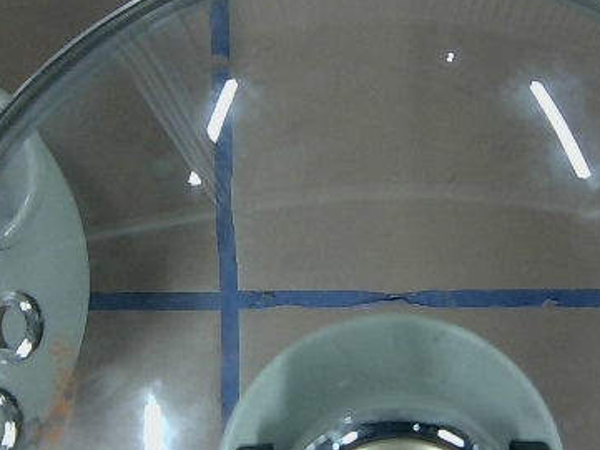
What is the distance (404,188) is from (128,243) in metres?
0.152

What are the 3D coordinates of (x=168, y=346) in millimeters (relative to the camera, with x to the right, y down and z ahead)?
(-72, 66, 428)

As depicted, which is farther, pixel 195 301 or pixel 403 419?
pixel 195 301

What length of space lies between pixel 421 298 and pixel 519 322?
0.055 m

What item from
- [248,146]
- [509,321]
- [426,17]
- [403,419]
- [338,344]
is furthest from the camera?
[509,321]

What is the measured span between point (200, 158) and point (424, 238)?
0.414 feet

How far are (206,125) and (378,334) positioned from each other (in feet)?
0.745

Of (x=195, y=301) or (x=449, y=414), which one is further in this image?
(x=195, y=301)

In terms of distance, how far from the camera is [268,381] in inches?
6.56

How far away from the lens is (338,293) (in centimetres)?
41.8

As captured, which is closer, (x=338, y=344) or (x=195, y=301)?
(x=338, y=344)

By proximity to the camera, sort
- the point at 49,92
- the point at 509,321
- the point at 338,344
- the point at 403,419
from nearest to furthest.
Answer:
the point at 403,419 < the point at 338,344 < the point at 49,92 < the point at 509,321

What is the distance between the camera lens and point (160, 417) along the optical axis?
1.370ft

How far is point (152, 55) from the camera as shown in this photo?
0.204m

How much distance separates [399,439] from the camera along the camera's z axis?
0.139 meters

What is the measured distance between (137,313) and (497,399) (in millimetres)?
298

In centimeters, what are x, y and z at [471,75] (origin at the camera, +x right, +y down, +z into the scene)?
(8.2, -7.1, 36.1)

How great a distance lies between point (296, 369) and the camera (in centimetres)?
16.4

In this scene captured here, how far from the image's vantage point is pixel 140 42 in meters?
0.199

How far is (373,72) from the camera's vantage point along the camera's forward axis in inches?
14.51

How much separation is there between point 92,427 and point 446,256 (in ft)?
0.665

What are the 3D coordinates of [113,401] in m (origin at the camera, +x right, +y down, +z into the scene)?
(-0.097, 0.092, 0.410)

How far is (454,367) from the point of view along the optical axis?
0.162m
